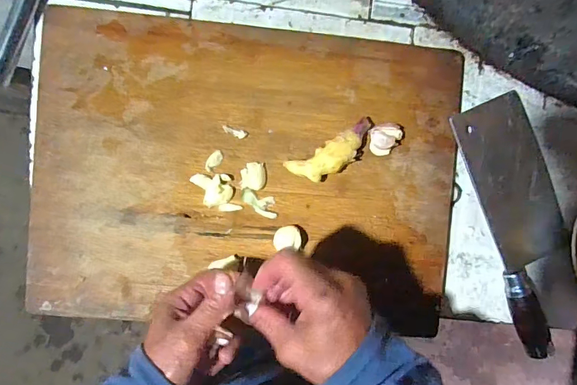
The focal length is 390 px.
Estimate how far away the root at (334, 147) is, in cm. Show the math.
Endpoints: (288, 171), (372, 123)
Actual span ≈ 10.3 cm
Span in pixels = √((372 − 288)² + (171 − 123)²) = 97 px
Distance from the camera = focal length × actual span ÷ span in pixels = 390 × 10.3 ÷ 97 = 41.4 cm
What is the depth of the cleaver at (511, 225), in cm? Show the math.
Endpoints: (469, 108), (547, 356)
Actual span ≈ 29.7 cm
Span in pixels = √((547 − 469)² + (356 − 108)²) = 260 px
Distance from the camera = focal length × actual span ÷ span in pixels = 390 × 29.7 ÷ 260 = 44.5 cm
